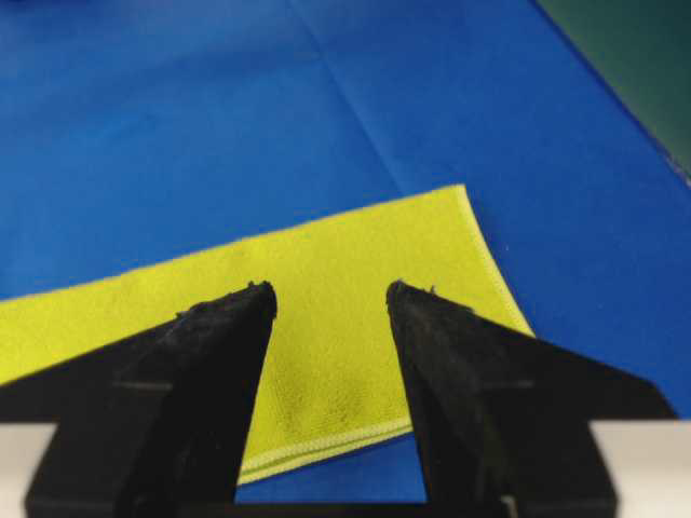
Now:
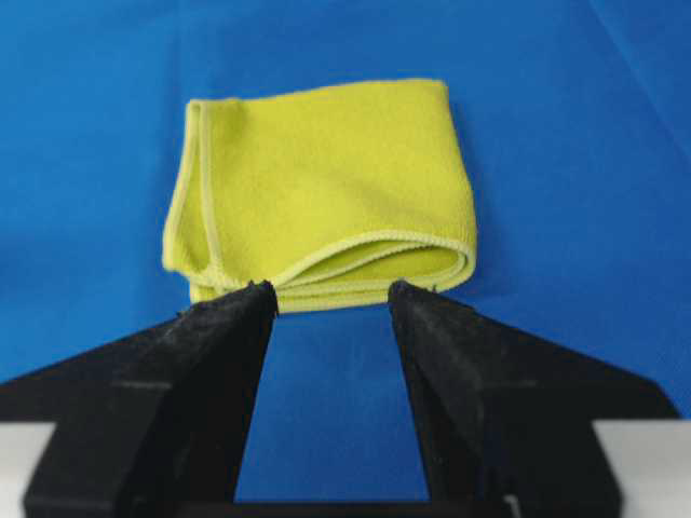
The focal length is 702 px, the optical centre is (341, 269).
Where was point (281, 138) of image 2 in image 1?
[65, 317]
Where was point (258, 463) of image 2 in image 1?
out of view
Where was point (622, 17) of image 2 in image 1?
[387, 127]
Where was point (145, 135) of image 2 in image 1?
out of view
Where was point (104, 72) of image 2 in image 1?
out of view
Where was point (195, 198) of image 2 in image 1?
out of view
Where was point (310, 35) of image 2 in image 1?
[85, 175]
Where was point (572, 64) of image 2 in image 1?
[347, 185]
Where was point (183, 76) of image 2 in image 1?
out of view
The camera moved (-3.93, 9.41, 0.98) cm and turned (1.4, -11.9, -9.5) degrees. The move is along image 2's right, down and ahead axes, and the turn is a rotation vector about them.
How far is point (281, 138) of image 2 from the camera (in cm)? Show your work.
In image 1: (65, 317)
Lens distortion: small
Without the rotation = (65, 317) rotated by (-1.4, 11.9, 9.5) degrees = (217, 299)
Shift in y = 299 - 138 = 161 px
Pixels from centre = 299 - 269 = 30 px
Depth = (focal length · move down - pixels from centre · move ahead) / shift = (702 · 9.41 - 30 · 0.98) / 161 = (6605.82 - 29.4) / 161 = 6576.42 / 161 = 40.8 cm
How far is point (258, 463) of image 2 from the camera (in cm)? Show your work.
In image 1: out of view, so can't triangulate
Depth by eye ≈ 29.9 cm
